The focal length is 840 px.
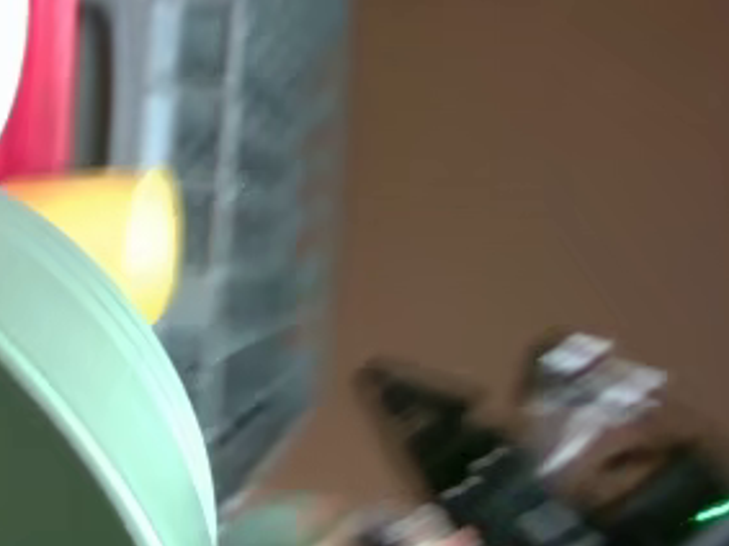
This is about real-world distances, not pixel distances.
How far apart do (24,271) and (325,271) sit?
921 millimetres

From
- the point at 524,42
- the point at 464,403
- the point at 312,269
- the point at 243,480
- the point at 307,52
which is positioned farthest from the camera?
the point at 524,42

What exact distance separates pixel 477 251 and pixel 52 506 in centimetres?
94.0

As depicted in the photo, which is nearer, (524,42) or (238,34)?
(238,34)

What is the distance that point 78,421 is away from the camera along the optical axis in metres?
0.067

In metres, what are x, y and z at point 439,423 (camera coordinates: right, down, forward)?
(0.037, 0.079, 0.450)

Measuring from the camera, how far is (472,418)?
1.480 feet

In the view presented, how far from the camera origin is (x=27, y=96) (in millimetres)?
411

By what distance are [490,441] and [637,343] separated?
0.666 metres

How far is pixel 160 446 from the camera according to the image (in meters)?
0.081

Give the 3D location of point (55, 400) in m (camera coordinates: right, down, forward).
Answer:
(-0.026, 0.011, 0.066)

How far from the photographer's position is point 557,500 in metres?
0.479

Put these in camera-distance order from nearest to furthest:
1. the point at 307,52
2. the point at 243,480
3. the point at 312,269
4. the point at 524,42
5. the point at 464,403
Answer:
the point at 464,403 < the point at 243,480 < the point at 307,52 < the point at 312,269 < the point at 524,42

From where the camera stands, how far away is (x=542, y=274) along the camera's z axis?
1.049 m

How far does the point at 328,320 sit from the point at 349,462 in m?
0.185

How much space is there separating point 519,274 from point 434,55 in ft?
0.913

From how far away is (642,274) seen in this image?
3.456 feet

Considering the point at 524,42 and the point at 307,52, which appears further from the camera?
the point at 524,42

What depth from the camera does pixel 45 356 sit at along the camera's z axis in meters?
0.069

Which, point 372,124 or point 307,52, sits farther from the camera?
point 372,124

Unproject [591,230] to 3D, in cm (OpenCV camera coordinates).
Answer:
(26.0, -4.9, 104.6)

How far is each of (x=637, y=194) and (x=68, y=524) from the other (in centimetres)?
99.6

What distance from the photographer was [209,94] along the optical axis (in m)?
0.464
